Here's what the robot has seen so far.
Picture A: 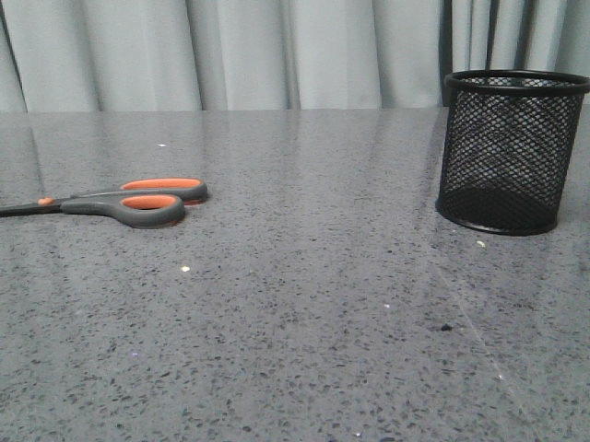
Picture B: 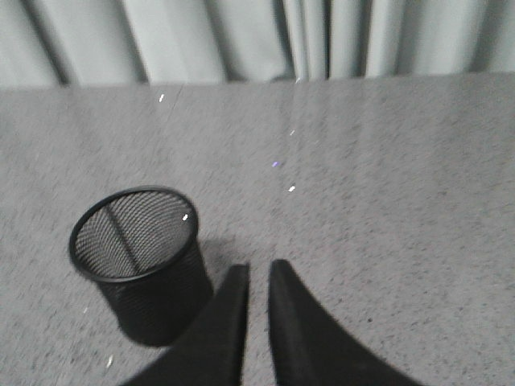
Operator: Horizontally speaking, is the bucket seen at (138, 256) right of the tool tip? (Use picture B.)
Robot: No
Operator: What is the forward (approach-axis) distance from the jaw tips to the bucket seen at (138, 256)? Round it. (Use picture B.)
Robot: 21 cm
